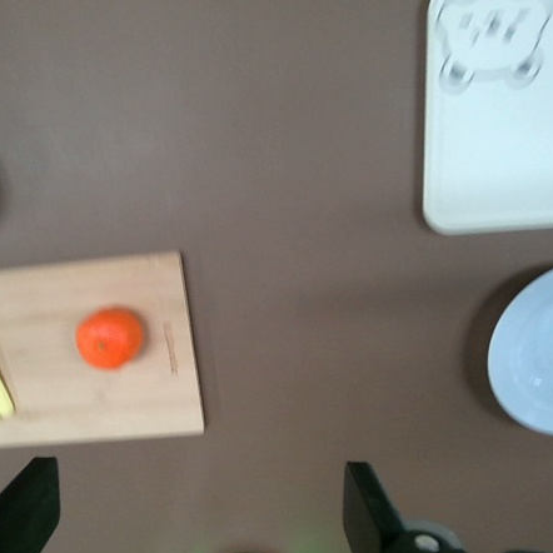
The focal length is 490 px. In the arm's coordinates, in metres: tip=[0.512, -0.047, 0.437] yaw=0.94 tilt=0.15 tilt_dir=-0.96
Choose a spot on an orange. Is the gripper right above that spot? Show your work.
Orange: at (110, 337)
Going straight down, the gripper lands at: (242, 273)
Offset right in the picture ≈ -0.148 m
Offset up in the picture ≈ -0.061 m
Picture right, in the arm's axes = (cos(yaw), sin(yaw)) = (cos(0.94), sin(0.94)) = (0.590, 0.808)
Picture up, in the arm's axes = (-sin(yaw), cos(yaw)) = (-0.808, 0.590)
Move = offset right × picture right + offset up × picture up = -0.148 × (0.590, 0.808) + (-0.061) × (-0.808, 0.590) = (-0.038, -0.156) m
New position = tip + move = (0.512, -0.047) + (-0.038, -0.156) = (0.474, -0.203) m
Length of the move = √((-0.038)² + (-0.156)²) = 0.161 m
Lined up (within 0.02 m)? 0.161 ≥ 0.02, so no
